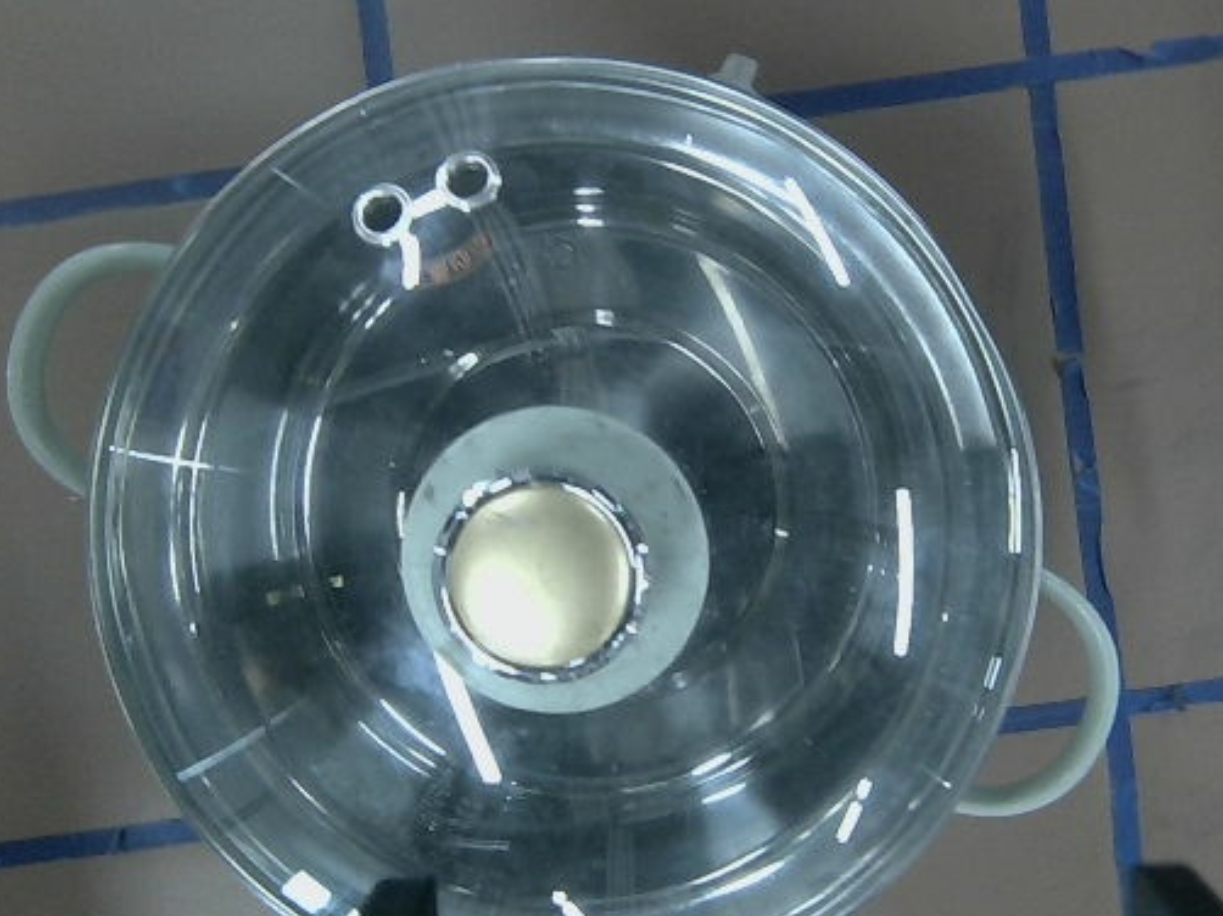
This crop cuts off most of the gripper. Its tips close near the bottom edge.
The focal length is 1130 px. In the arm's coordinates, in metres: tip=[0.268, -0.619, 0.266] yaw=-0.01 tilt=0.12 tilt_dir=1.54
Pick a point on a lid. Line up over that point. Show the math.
Lid: pixel (566, 495)
Going straight down, the gripper lands at: (731, 669)
Error right in the image ≈ -0.037 m
Error up in the image ≈ 0.057 m
Image right, in the arm's axes = (cos(yaw), sin(yaw)) = (cos(-0.01), sin(-0.01)) = (1.000, -0.010)
Image up, in the arm's axes = (-sin(yaw), cos(yaw)) = (0.010, 1.000)
Move = error right × image right + error up × image up = -0.037 × (1.000, -0.010) + 0.057 × (0.010, 1.000) = (-0.036, 0.057) m
New position = tip + move = (0.268, -0.619) + (-0.036, 0.057) = (0.232, -0.562) m
Distance to move = √((-0.036)² + 0.057²) = 0.067 m
Lined up to begin with (within 0.02 m)? 0.067 ≥ 0.02, so no
